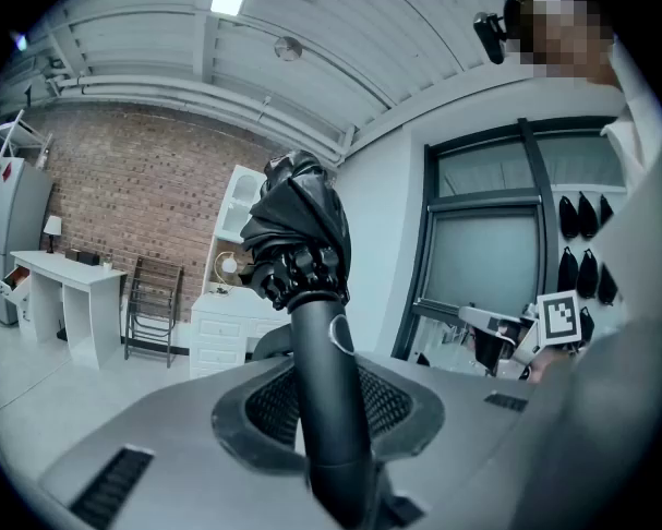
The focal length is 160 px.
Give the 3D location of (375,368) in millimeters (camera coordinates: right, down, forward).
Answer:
(25, 56, 79)

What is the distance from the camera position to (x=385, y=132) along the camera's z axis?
4.703ft

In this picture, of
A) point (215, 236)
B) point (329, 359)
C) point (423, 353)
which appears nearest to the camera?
point (329, 359)

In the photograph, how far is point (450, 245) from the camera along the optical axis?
1141 mm

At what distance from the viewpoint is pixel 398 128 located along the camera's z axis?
134.2 centimetres

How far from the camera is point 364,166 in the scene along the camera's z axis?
1687 millimetres

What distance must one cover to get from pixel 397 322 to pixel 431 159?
157.1 cm

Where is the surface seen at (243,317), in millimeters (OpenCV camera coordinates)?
(-605, 368, 1029)

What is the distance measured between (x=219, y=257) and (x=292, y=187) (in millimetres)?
1748

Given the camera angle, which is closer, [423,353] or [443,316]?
[443,316]

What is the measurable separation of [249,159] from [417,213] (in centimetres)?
178.6

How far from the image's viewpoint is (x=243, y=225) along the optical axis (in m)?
1.302

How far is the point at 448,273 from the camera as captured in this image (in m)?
1.120

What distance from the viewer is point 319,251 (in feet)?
0.342

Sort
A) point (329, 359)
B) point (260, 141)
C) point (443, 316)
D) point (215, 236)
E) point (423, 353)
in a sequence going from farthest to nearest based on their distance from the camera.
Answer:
point (260, 141) → point (423, 353) → point (215, 236) → point (443, 316) → point (329, 359)

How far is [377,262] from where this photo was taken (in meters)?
1.269

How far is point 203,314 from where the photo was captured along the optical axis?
88.2 cm

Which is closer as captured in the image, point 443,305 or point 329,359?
point 329,359

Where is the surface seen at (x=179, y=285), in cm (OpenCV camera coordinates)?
(-147.8, 19.1, 124.8)

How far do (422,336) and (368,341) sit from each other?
2.156 feet

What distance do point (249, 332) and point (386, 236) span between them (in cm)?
125.5

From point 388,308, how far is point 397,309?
11.5 cm

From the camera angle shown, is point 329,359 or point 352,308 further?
point 352,308
